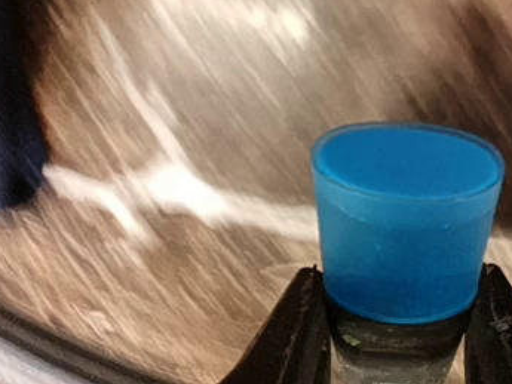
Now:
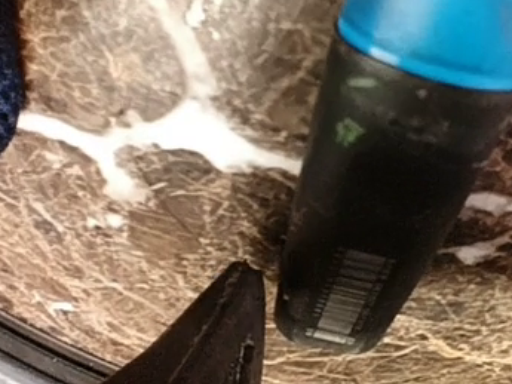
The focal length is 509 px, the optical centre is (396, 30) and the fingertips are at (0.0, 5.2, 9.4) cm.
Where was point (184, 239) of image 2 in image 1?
[187, 270]
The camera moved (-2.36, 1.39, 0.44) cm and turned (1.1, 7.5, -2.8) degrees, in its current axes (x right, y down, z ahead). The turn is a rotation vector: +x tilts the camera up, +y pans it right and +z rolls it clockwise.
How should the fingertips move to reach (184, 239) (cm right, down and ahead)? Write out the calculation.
Match in image 1: (187, 270)
Lens distortion: too large to triangulate
Depth ≈ 9.7 cm
Right of the camera ≈ -4.6 cm
Down from the camera ≈ 4.5 cm
From the fingertips = (right, down, depth) - fingertips = (-4.6, 4.5, 9.7) - (0.0, 5.2, 9.4) = (-4.6, -0.7, 0.3) cm
Would the fingertips close on that exact spot? maybe
